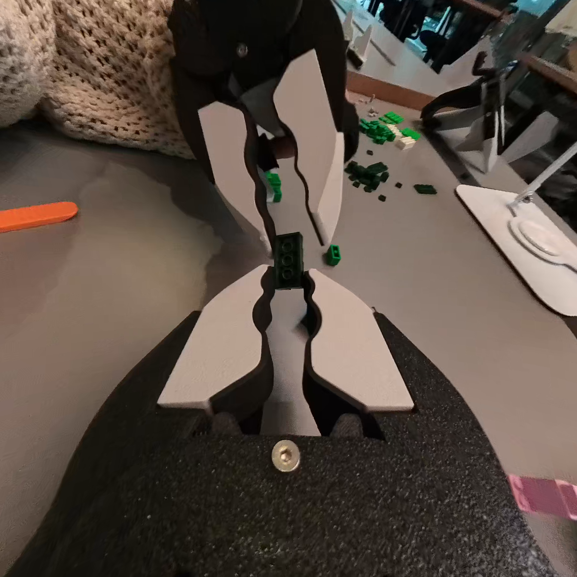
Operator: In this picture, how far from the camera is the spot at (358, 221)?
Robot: 27.1 centimetres
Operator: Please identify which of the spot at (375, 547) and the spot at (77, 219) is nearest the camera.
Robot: The spot at (375, 547)
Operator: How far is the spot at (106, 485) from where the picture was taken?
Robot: 4.8 centimetres
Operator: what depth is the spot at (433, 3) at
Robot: 216.0 centimetres
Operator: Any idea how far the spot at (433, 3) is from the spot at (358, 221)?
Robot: 334.0 centimetres
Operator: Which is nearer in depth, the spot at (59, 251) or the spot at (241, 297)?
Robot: The spot at (241, 297)
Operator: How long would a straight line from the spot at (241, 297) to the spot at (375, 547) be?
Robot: 8.0 centimetres
